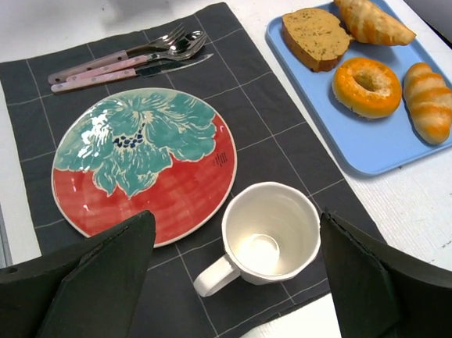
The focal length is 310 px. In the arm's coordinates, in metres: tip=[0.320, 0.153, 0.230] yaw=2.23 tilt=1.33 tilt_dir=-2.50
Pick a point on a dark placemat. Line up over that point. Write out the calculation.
Dark placemat: pixel (180, 326)
Where the gripper would land: (233, 260)
Offset right in the picture: about -0.052 m
Offset up in the picture: about -0.048 m
Picture right, in the arm's axes = (cos(yaw), sin(yaw)) = (cos(2.23), sin(2.23)) = (-0.612, 0.790)
Picture up, in the arm's axes = (-sin(yaw), cos(yaw)) = (-0.790, -0.612)
Move = offset right * picture right + offset up * picture up = -0.052 * (-0.612, 0.790) + (-0.048) * (-0.790, -0.612) = (0.070, -0.012) m
Target = tip + move = (0.320, 0.153) + (0.070, -0.012) = (0.390, 0.141) m
Distance to move = sqrt(0.070^2 + (-0.012)^2) = 0.071 m
Already lined up (within 0.02 m)? 0.071 >= 0.02, so no
